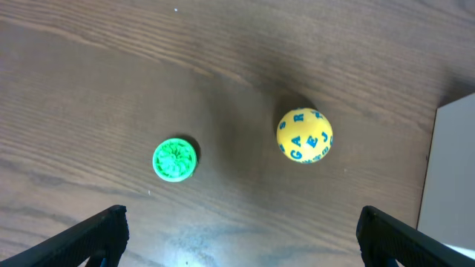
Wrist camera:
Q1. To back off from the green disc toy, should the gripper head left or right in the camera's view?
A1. right

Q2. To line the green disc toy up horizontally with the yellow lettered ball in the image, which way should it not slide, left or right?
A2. left

